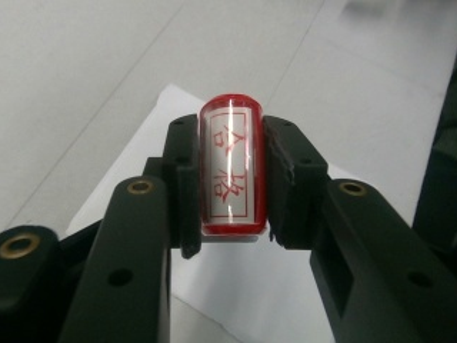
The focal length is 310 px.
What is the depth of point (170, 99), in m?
0.20
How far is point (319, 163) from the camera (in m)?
0.08
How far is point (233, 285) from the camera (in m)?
0.16
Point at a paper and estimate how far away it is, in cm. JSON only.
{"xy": [230, 293], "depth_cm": 16.0}
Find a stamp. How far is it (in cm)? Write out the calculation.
Position in the image: (232, 170)
Edge pixels: (232, 95), (232, 239)
Size in pixels = 239 - 95 = 144 px
Real size ~ 4.9 cm
Distance = focal length * real size / size in pixels = 310 * 4.9 / 144 = 10.5 cm
